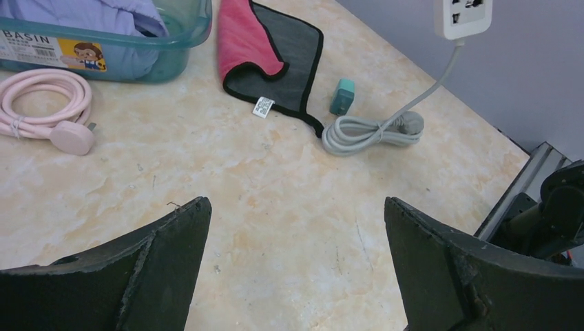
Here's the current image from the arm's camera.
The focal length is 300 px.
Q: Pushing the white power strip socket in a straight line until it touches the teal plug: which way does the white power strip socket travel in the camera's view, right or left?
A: left
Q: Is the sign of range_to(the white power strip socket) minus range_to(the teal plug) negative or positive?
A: negative
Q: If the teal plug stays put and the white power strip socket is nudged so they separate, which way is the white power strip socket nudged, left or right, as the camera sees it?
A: right
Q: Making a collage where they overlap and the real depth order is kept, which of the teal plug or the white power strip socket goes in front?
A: the white power strip socket
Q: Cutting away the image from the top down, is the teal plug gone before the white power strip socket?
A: no
